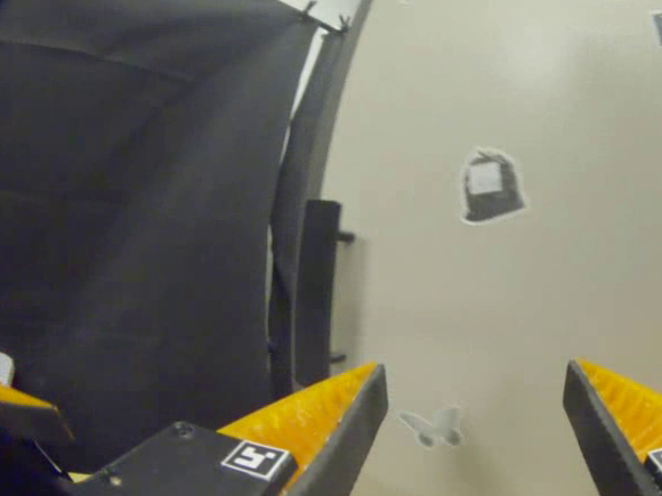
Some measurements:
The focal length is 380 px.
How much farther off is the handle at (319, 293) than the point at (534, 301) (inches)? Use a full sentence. Taking the point at (534, 301) as the reference, the handle at (319, 293) is farther away by 2.2 inches.
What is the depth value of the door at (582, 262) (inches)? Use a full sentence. The distance from the camera to the door at (582, 262) is 6.6 inches.
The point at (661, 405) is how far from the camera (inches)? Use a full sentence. The distance between the camera and the point at (661, 405) comes out to 2.7 inches.
